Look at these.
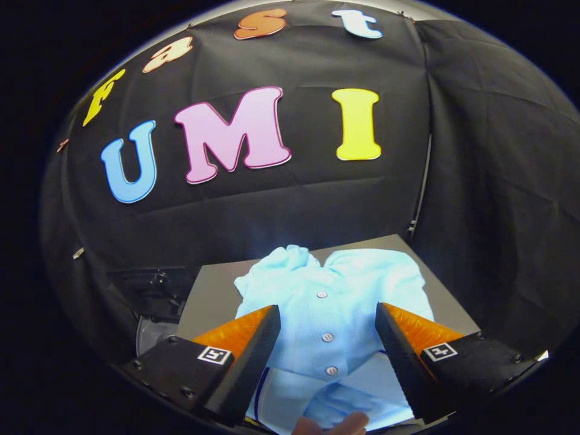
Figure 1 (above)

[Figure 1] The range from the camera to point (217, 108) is 50 centimetres.
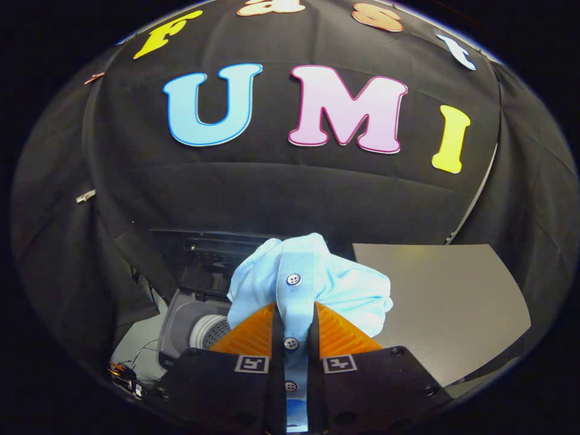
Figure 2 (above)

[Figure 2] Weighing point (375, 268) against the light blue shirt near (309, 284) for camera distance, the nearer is the light blue shirt near (309, 284).
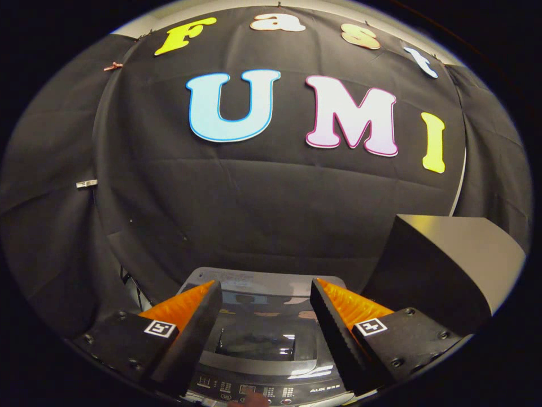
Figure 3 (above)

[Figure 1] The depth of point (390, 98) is 48 centimetres.
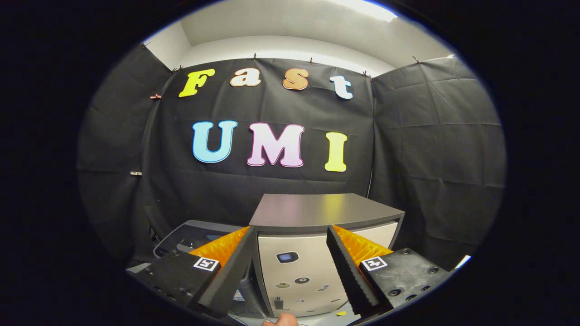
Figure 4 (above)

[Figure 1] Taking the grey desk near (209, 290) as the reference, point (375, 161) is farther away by 33 centimetres.
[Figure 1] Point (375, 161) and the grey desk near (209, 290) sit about 63 centimetres from each other.
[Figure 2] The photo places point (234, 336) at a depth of 9 centimetres.
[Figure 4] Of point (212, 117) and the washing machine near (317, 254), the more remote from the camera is point (212, 117).
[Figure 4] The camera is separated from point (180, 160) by 80 centimetres.
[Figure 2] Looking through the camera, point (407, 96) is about 42 centimetres away.
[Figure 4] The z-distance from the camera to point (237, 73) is 86 centimetres.
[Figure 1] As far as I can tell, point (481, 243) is 42 centimetres from the camera.
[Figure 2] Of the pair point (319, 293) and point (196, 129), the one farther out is point (196, 129).
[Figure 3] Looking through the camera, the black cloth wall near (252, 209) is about 63 centimetres away.
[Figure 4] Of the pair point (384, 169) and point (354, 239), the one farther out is point (384, 169).
